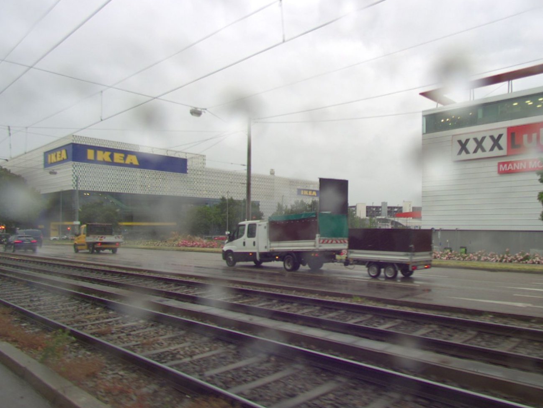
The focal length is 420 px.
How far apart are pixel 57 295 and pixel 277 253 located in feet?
31.8

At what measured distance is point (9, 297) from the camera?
11.2m

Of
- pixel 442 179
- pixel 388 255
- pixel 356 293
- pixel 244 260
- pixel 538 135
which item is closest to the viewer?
pixel 388 255

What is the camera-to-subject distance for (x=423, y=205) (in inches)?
2903

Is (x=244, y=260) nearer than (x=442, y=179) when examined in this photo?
Yes

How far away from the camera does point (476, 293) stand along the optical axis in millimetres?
10034

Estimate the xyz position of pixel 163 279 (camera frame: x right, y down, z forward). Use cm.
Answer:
(-345, 236, 1386)

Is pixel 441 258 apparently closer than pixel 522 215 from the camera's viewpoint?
Yes

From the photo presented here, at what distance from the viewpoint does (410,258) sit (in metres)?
13.6

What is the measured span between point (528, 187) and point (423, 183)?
18.0 metres

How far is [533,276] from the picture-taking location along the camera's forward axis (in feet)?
46.0

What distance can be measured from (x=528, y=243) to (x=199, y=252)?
50.2 meters

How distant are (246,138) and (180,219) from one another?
1203 inches

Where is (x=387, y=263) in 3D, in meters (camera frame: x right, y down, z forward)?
(4.19, 2.08, 14.64)

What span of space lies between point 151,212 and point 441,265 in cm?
5318

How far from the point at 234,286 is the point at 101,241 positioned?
25.2 meters

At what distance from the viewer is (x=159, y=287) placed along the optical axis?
1263 cm

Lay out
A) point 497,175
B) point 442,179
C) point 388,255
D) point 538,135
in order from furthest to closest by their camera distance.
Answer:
point 442,179 > point 497,175 > point 538,135 > point 388,255

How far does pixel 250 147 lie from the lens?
124 feet

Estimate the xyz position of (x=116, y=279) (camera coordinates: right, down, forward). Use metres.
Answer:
(-5.39, 2.58, 15.21)

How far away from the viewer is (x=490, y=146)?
213ft

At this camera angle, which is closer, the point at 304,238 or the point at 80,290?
the point at 80,290

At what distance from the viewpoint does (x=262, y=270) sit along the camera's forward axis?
58.3ft
